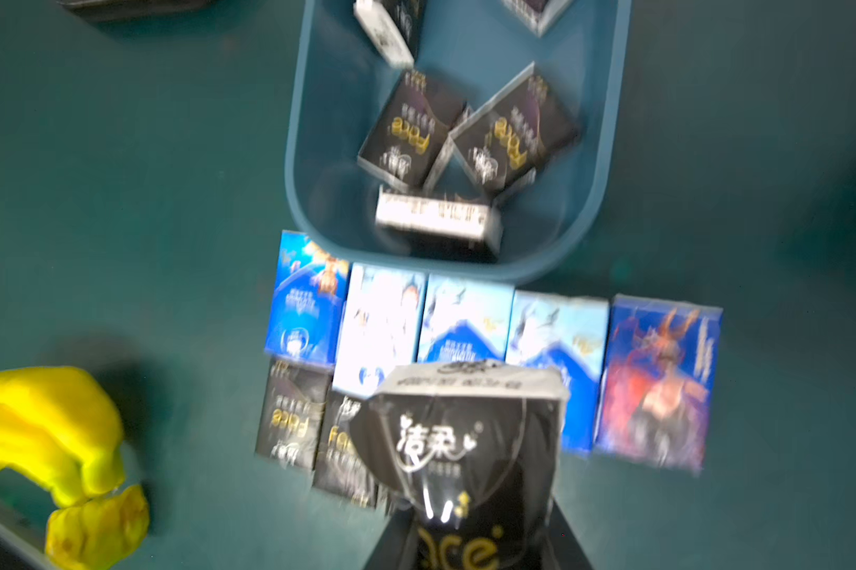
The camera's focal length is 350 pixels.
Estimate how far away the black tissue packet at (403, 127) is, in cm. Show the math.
Physical size ≈ 4.5 cm
Edges: (380, 114), (441, 148)
Apparent size = √((441 - 380)² + (148 - 114)²) = 70 px
Distance from the camera = focal length · physical size / apparent size = 350 · 4.5 / 70 = 22.5 cm
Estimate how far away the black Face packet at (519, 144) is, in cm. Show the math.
Physical size ≈ 4.9 cm
Edges: (485, 104), (540, 169)
Apparent size = √((540 - 485)² + (169 - 104)²) = 85 px
Distance from the camera = focal length · physical size / apparent size = 350 · 4.9 / 85 = 20.2 cm
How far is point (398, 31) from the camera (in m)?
0.21
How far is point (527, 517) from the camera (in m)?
0.07
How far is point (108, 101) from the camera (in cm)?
32.2
